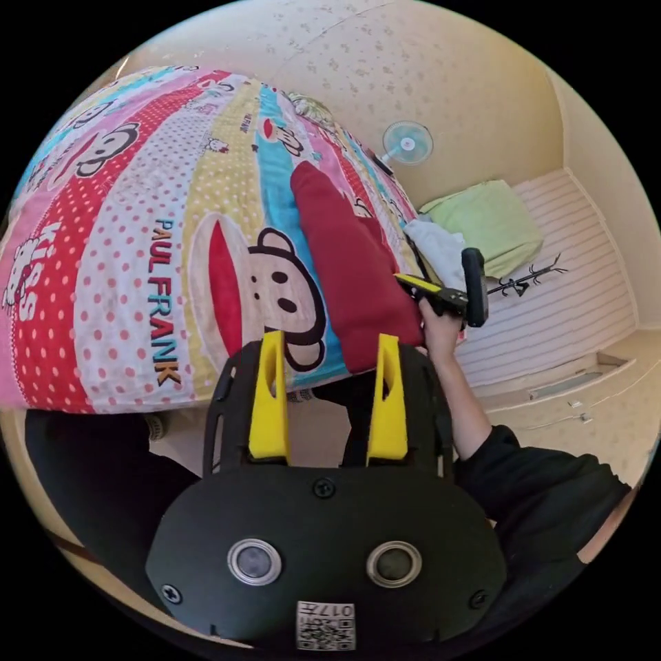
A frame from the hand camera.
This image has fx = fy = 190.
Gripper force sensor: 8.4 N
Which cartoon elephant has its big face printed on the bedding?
It's a monkey, not an elephant
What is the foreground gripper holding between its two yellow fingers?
Nothing, the jaws are empty
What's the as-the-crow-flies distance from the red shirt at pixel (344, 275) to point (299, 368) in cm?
13.7
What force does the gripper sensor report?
8.4 N
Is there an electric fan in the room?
Yes, there is a fan in the background.
